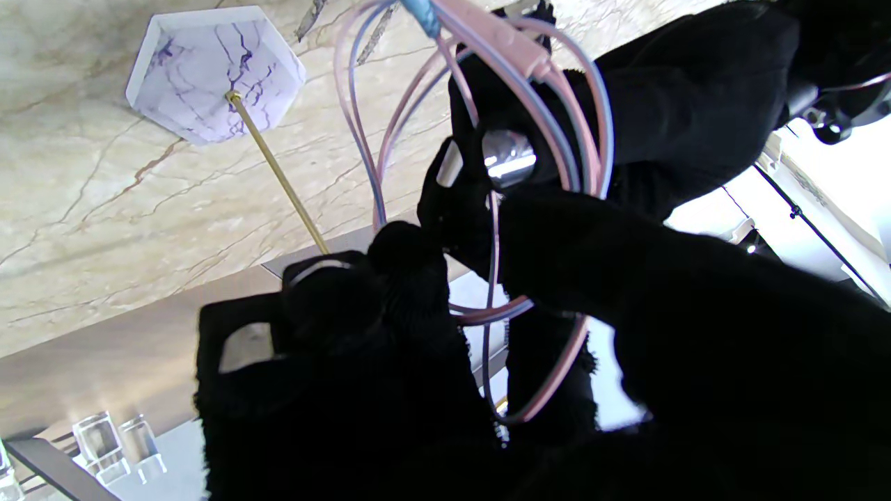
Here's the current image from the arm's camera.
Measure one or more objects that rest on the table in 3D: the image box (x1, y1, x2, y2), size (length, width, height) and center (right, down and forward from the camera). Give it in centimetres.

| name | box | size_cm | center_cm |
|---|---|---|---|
| hexagonal marble stand | [126, 6, 306, 145] | [8.8, 8.1, 1.6] | [-13.2, -10.3, 22.4] |

